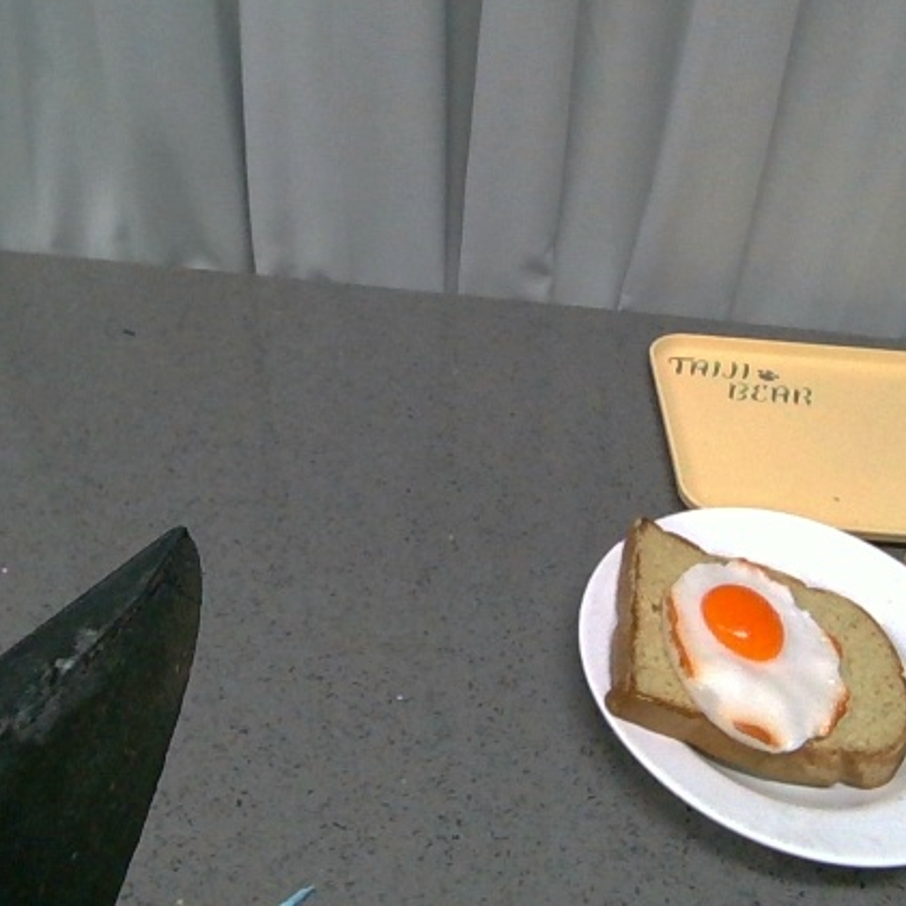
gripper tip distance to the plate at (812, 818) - 32 cm.
